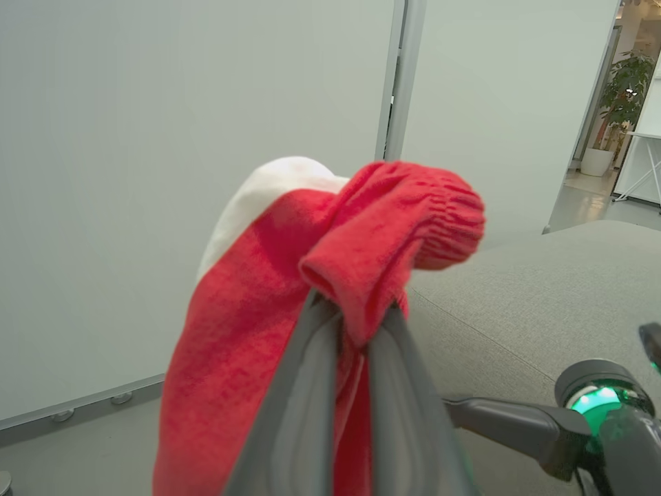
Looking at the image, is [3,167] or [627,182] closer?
[3,167]

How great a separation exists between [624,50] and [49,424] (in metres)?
5.437

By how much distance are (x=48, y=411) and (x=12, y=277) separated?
26.5 cm

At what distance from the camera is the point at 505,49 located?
87.4 cm

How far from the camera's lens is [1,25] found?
0.371 metres

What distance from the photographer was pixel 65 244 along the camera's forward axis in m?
0.507

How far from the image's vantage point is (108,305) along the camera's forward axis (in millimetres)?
576

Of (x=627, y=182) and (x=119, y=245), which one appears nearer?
(x=119, y=245)

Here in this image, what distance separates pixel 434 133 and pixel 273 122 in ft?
1.476

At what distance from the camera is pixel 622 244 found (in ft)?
2.702

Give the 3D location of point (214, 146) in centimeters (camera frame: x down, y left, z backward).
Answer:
(-17.3, 19.5, -56.9)

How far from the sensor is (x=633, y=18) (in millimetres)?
3317

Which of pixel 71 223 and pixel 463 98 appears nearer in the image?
pixel 71 223

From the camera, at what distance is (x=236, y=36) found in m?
0.515

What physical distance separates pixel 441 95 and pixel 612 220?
77.3 cm

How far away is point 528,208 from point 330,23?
1.073 meters

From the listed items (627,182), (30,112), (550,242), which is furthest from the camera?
(627,182)

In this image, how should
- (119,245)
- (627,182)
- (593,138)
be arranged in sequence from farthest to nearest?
1. (593,138)
2. (627,182)
3. (119,245)

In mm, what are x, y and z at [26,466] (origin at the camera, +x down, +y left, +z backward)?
(370, 513, -560)

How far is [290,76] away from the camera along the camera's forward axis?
1.939 feet

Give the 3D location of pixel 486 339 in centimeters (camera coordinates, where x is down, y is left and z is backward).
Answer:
(13.1, -22.7, -47.9)

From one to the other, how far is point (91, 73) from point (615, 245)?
112.7cm

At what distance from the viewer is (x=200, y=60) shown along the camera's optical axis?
50.3 centimetres
